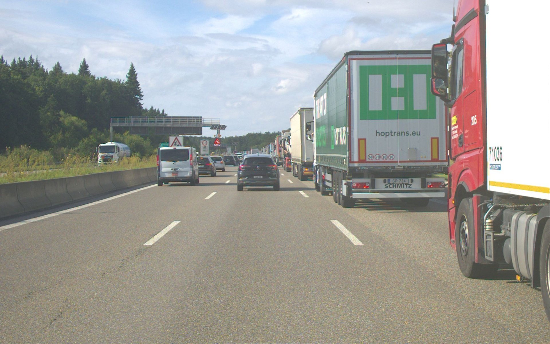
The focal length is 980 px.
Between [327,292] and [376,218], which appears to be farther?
[376,218]

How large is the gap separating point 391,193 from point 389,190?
538 millimetres

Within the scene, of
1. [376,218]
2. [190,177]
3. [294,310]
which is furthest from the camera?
[190,177]

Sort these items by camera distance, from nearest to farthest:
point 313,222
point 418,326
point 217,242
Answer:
point 418,326 < point 217,242 < point 313,222

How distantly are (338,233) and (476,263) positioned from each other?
22.3 ft

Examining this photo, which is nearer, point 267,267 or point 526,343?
point 526,343

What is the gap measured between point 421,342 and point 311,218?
1552 cm

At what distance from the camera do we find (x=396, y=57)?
24285 millimetres

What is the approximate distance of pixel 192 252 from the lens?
50.9 feet

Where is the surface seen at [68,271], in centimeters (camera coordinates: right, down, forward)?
(-271, 135, 1298)

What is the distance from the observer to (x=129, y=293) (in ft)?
35.7

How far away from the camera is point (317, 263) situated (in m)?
13.8

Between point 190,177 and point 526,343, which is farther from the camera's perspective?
point 190,177

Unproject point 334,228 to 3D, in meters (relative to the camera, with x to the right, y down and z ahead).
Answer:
(1.24, 1.20, 19.92)

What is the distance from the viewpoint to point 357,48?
24.2 metres

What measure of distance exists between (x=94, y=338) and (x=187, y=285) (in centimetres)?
332

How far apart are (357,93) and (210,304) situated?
47.8 ft

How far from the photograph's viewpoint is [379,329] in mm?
8574

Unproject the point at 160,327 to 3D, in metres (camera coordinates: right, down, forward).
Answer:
(-1.00, 1.40, 8.71)

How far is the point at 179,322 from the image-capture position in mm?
8897

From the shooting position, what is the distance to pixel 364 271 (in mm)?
12774

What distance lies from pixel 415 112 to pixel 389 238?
735cm

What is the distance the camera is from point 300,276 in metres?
12.3
